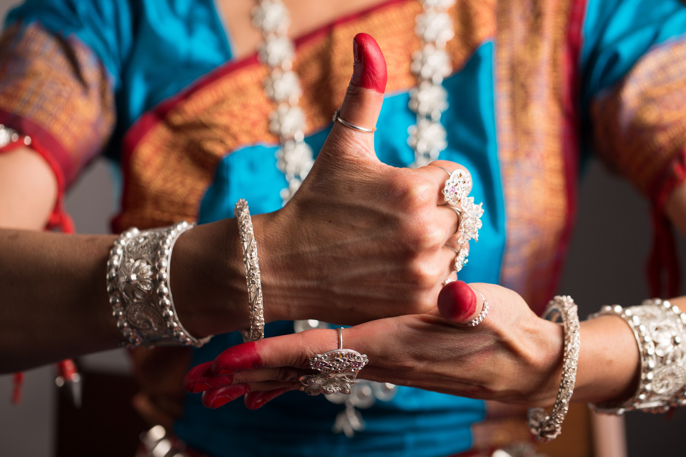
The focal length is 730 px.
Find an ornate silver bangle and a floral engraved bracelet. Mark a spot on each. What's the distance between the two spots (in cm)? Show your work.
Ornate silver bangle: at (569, 370), depth ≈ 33.7 cm
Floral engraved bracelet: at (147, 288), depth ≈ 33.3 cm
Offset in the image plane ≈ 19.8 cm
Depth offset = 33.7 - 33.3 = 0.4 cm
Total distance = √(offset in the image plane² + depth offset²) = √(19.8² + 0.4²) = 19.8 cm
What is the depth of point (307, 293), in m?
0.33
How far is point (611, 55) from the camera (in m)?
0.44
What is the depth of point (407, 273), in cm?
31.9
